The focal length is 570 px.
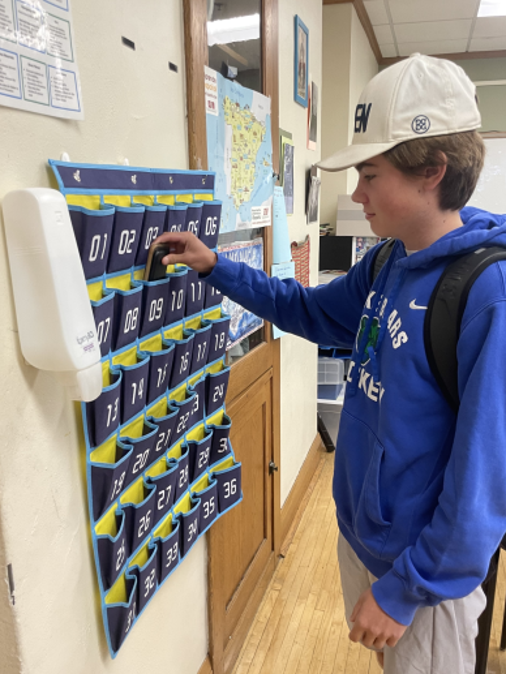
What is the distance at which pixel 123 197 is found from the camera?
36.9 inches

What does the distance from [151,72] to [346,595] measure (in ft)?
3.79

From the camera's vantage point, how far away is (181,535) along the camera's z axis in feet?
4.03

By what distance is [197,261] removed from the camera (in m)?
1.16

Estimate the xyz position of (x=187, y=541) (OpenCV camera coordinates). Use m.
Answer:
(-0.15, 0.45, 1.25)

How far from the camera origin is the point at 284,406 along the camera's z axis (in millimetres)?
2345

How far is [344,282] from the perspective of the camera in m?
1.37

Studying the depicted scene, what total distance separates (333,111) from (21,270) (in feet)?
12.8

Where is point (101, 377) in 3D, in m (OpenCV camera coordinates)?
(-0.21, 0.06, 0.79)

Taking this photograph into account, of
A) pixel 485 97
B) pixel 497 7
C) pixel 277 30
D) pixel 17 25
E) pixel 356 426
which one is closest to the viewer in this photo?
pixel 17 25

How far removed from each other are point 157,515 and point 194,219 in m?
0.60

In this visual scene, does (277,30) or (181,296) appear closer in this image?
(181,296)

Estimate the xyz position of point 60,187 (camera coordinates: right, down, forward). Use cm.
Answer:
(-26, -21, 79)

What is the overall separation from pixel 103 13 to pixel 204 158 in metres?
0.44

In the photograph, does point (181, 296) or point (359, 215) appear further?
point (359, 215)

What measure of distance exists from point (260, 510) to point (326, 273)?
259cm

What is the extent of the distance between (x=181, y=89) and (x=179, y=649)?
49.7 inches

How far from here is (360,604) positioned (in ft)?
3.16

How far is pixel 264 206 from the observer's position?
5.95ft

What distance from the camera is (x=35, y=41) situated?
739mm

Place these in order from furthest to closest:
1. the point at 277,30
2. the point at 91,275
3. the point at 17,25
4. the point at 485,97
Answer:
the point at 485,97, the point at 277,30, the point at 91,275, the point at 17,25

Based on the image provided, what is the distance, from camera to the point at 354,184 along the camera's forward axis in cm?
475

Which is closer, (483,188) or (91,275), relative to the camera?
(91,275)
